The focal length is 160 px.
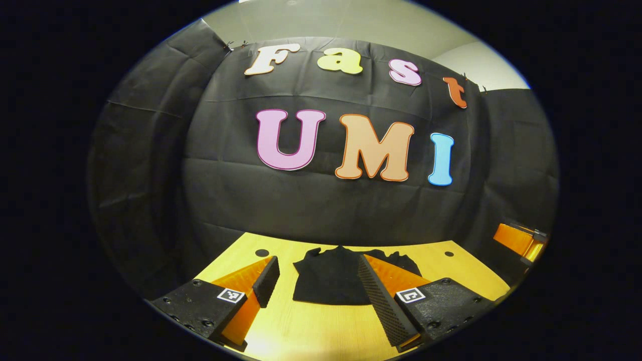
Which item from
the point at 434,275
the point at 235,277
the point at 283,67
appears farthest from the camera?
the point at 283,67

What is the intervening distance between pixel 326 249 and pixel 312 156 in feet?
1.450

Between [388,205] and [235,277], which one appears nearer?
[235,277]

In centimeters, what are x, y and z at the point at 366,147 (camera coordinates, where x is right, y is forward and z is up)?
(18.8, 61.4, 16.4)

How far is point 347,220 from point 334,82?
2.345ft

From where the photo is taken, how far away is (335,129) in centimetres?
61.4

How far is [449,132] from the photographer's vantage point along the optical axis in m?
0.598

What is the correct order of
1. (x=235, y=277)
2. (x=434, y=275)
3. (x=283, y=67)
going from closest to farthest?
(x=235, y=277) → (x=434, y=275) → (x=283, y=67)

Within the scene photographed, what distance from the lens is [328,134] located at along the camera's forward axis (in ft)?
2.026

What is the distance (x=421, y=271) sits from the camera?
43.0 cm

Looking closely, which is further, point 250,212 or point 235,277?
point 250,212

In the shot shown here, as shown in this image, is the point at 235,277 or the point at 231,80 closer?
the point at 235,277

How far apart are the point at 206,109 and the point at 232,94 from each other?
17.3 cm

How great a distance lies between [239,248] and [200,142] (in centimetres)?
61.9

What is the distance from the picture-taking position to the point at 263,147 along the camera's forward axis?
2.088ft

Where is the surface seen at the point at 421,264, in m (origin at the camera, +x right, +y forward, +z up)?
(0.419, 0.477, -0.388)

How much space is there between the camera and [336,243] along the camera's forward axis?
2.256 feet

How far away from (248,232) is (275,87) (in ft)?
2.582

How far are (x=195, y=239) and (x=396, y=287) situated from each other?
100.4 centimetres

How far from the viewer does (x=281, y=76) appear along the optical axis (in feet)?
1.957

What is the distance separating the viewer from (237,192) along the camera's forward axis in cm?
64.9

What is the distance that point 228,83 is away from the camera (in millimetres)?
601

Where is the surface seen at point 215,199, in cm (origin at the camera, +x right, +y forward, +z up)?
(-51.1, 64.6, -9.2)
